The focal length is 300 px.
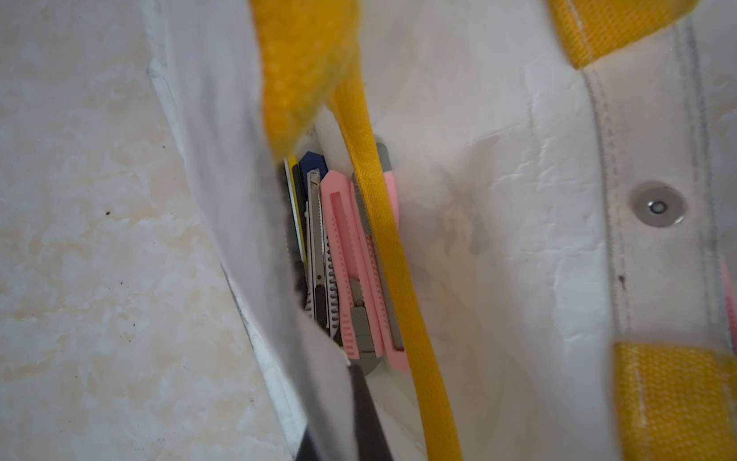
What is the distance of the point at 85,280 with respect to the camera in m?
0.27

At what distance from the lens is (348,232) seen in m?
0.22

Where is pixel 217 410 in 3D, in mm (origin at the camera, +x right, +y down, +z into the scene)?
(-143, 157, 279)

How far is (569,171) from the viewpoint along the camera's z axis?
0.14 meters

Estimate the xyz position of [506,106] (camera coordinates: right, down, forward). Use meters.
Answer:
(0.067, -0.057, 0.150)

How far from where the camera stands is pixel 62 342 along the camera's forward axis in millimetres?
270

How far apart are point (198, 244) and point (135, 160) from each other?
93 millimetres

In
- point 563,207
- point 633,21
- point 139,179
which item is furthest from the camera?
point 139,179

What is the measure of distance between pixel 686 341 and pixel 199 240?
0.31m

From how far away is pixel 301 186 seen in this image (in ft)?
0.73

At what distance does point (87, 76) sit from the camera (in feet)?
0.83

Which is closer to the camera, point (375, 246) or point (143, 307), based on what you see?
point (375, 246)

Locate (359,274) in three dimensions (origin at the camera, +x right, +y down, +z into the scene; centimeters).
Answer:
(-0.7, 2.9, 21.6)

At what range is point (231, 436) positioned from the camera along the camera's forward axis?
0.924 feet

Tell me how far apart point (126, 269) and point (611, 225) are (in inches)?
13.92

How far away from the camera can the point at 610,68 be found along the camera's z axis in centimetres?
11.7

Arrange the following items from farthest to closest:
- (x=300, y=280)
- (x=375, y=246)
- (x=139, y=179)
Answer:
(x=139, y=179) → (x=300, y=280) → (x=375, y=246)

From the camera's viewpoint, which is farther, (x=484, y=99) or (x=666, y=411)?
(x=484, y=99)

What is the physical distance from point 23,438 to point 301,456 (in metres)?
0.41

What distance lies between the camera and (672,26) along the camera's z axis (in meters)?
0.10

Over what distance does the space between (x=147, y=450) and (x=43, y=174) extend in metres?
0.27

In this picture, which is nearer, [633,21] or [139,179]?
[633,21]

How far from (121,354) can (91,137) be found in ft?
0.64
